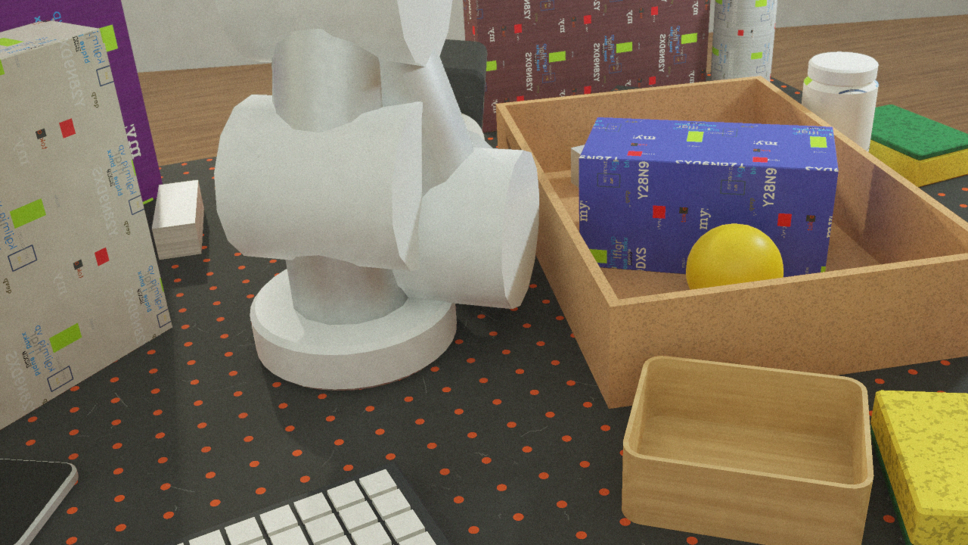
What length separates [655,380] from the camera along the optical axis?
1.949 feet

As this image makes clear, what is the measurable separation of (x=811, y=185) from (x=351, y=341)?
1.125 ft

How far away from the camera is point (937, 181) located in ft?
2.914

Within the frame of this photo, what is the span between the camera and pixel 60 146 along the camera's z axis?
2.042ft

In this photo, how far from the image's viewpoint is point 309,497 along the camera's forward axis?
1.763 feet

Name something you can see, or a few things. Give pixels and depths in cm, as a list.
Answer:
- block (178, 219): 83.4 cm
- sponge (918, 146): 88.2 cm

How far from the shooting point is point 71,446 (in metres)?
0.615

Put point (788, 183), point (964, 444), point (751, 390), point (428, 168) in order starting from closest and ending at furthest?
1. point (964, 444)
2. point (751, 390)
3. point (428, 168)
4. point (788, 183)

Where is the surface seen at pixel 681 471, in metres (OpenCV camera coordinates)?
(0.101, 0.103, 0.505)

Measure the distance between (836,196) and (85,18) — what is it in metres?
0.653

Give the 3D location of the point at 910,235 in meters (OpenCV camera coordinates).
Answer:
(0.310, -0.027, 0.714)

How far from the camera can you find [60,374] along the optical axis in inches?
26.06

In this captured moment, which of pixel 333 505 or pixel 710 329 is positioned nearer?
pixel 333 505

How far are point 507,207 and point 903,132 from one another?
0.477m

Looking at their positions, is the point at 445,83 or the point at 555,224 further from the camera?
the point at 555,224

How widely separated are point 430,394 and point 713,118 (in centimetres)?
46.2

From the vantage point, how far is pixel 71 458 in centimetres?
60.5

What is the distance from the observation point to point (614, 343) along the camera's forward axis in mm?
598
